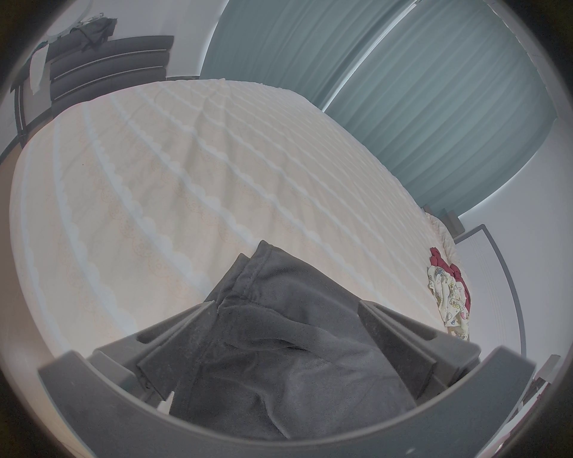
[request] How far back from the lens is the surface at x=360, y=116?
1) 207 cm
2) 108 cm
3) 398 cm
[reply] 2
[request] What is the depth value of the surface at x=396, y=122?
1) 56 cm
2) 97 cm
[reply] 2
[request] What's the distance between the surface at x=265, y=144 and the surface at x=360, y=116?
1) 129 cm
2) 65 cm
[reply] 1
[request] what's the real distance the surface at x=229, y=291 to the surface at x=396, y=122
1) 448 cm
2) 162 cm
3) 269 cm
[reply] 2
[request] the surface at x=151, y=204 or the surface at x=265, y=144 nearer to camera
1) the surface at x=151, y=204
2) the surface at x=265, y=144
[reply] 1
[request] The surface at x=229, y=291 and the surface at x=366, y=247: how much farther off is the second one?
1) 5 cm
2) 31 cm
3) 9 cm
4) 17 cm
[reply] 4
